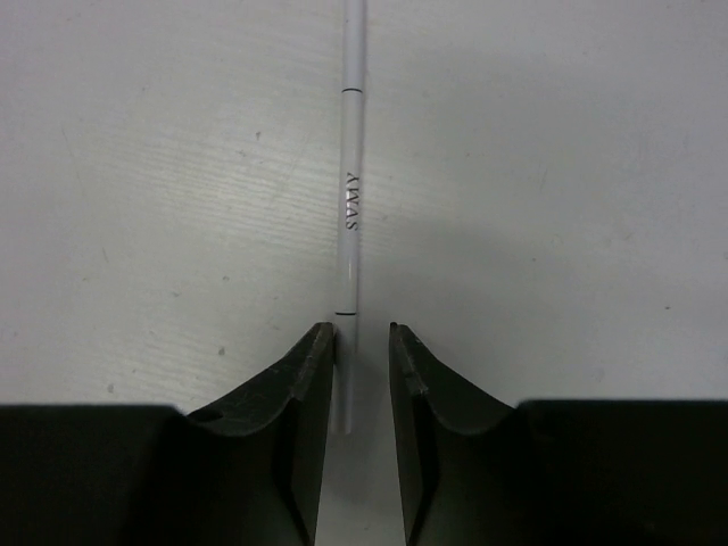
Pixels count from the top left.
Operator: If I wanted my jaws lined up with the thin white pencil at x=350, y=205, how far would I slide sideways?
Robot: Left by 0.3 centimetres.
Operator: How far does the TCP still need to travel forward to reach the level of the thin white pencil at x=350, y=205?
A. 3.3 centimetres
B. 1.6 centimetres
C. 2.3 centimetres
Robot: A
